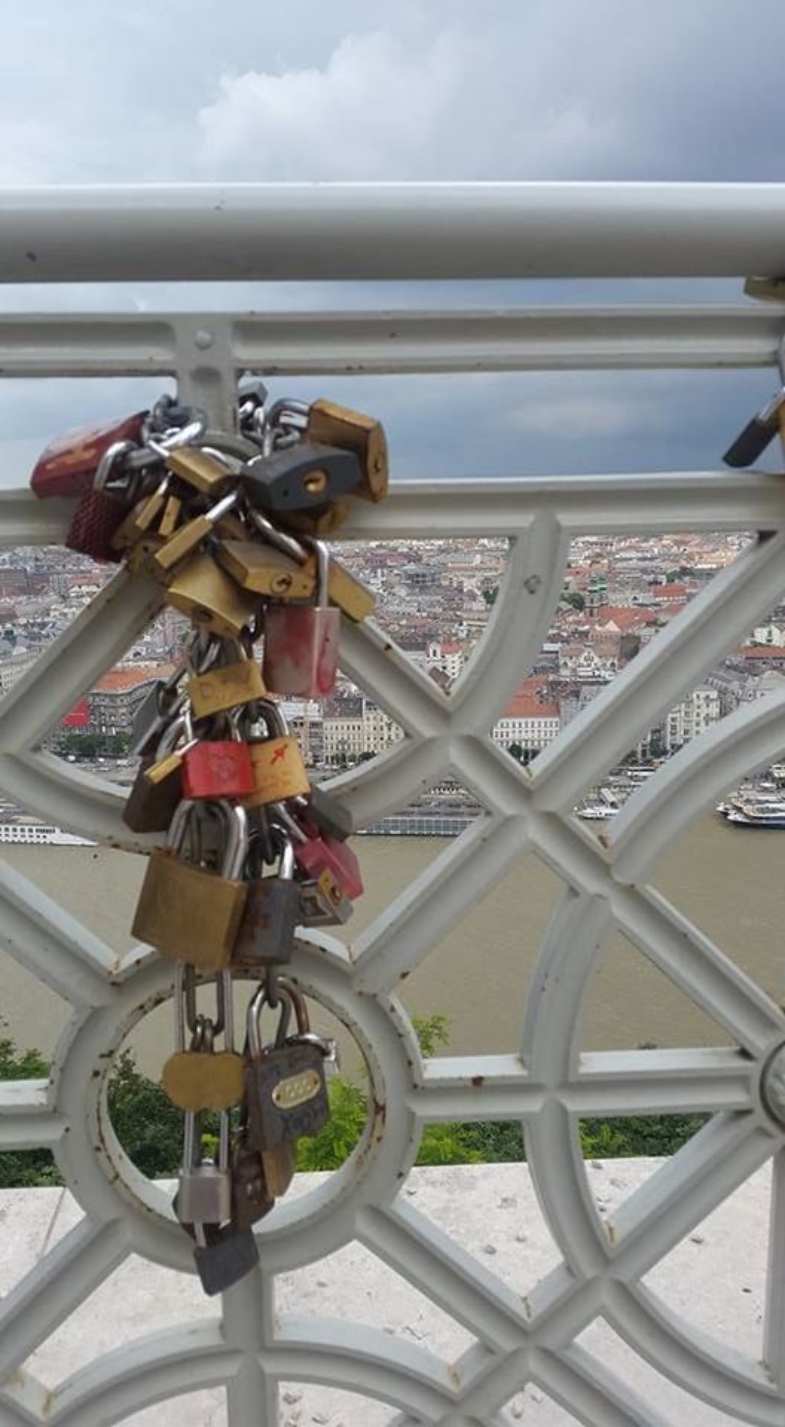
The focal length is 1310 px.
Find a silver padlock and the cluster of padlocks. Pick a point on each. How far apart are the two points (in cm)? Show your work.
Silver padlock: pixel (304, 641), depth ≈ 61.8 cm
Cluster of padlocks: pixel (234, 758), depth ≈ 61.4 cm
Gap in the image plane ≈ 6.4 cm
Depth gap = 61.8 - 61.4 = 0.4 cm
Total distance = sqrt(gap in the image plane^2 + depth gap^2) = sqrt(6.4^2 + 0.4^2) = 6.4 cm
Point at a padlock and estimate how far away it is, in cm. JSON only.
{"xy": [195, 894], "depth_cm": 61.6}
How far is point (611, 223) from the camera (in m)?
0.628
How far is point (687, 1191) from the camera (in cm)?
80.0
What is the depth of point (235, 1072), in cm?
64.2
